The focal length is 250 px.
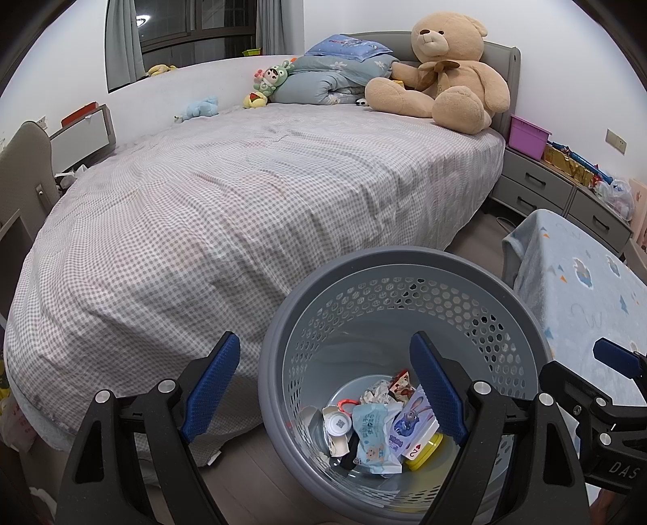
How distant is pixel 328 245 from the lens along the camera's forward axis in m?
0.322

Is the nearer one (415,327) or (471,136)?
(415,327)

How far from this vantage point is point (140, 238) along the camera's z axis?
0.214m

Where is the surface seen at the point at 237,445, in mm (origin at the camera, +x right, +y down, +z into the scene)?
(-195, 377, 433)

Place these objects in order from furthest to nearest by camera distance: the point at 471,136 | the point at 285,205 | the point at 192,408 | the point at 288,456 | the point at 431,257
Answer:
the point at 471,136 → the point at 285,205 → the point at 431,257 → the point at 288,456 → the point at 192,408

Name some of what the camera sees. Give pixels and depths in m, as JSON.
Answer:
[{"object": "grey-checked bed", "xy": [243, 194], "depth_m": 0.271}]

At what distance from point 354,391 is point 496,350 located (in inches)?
9.69

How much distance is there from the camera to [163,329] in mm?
201

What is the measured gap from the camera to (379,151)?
1.320 feet

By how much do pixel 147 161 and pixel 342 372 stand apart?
0.650 meters

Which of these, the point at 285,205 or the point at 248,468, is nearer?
the point at 285,205

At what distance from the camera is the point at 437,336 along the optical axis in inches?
11.94

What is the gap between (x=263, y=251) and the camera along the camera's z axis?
0.263m

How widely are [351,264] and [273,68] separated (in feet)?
4.988

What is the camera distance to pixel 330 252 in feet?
1.075

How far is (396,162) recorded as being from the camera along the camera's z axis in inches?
15.37

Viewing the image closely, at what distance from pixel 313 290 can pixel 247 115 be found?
1.004 meters

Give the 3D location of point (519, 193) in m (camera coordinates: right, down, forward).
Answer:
(1.068, -0.451, 0.999)
